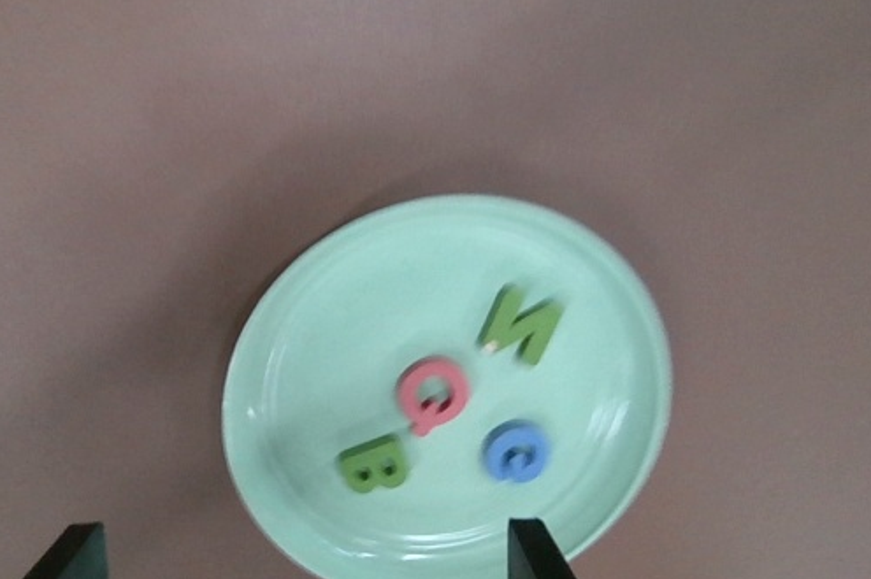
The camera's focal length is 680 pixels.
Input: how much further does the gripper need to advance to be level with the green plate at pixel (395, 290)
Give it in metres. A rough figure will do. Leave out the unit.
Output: 0.15
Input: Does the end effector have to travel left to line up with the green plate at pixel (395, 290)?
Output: No
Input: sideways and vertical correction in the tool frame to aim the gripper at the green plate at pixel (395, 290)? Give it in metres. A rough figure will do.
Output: 0.03 to the right; 0.04 up
